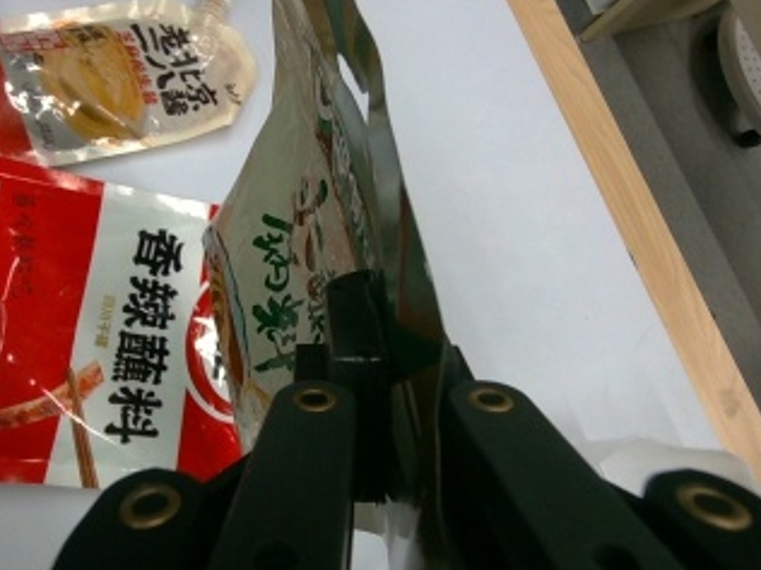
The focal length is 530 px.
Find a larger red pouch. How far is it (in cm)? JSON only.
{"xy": [56, 342], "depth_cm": 24.2}
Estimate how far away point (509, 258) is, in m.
0.37
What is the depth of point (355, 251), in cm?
9.8
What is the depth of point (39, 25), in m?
0.28
